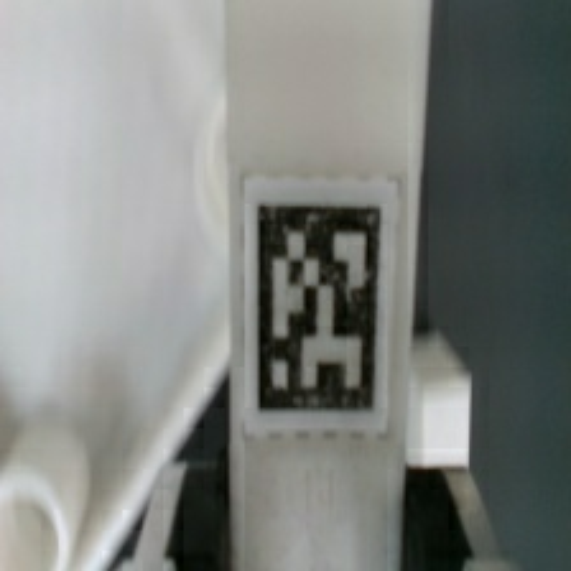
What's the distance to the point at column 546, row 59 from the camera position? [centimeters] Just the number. 18.3
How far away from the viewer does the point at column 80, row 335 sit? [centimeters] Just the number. 17.4
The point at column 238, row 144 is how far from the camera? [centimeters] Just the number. 6.7
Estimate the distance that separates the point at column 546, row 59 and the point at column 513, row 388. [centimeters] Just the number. 9.0
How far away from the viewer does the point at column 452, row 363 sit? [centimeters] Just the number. 19.5
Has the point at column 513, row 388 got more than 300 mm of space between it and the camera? nope
